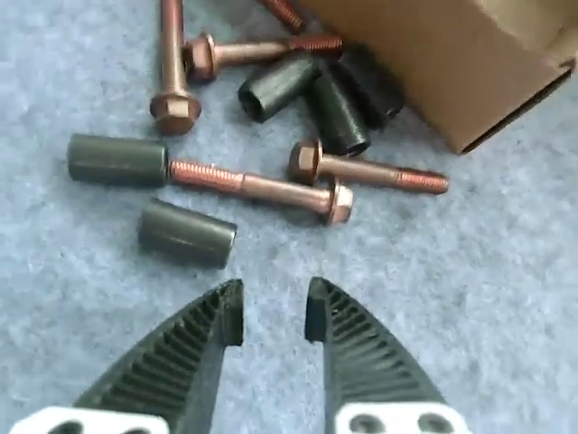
Question: How far is the spot at pixel <426, 386> from me, looking through this camera?
Answer: 0.084 metres

Question: Am I right that the spot at pixel <574, 170> is closer to the camera than the spot at pixel <69, 227>, or not? Return a boolean.
Answer: false

Question: How much distance separates the camera from the loose sleeve seen at <184, 233>?
Answer: 0.145 metres

Question: what's the real distance the loose sleeve seen at <184, 233> to the spot at pixel <69, 227>
Answer: 0.042 metres

Question: Find the depth of the spot at pixel <237, 305>.
Answer: 0.114 metres

Question: camera to the spot at pixel <82, 35> distance pls
Answer: 0.175 metres

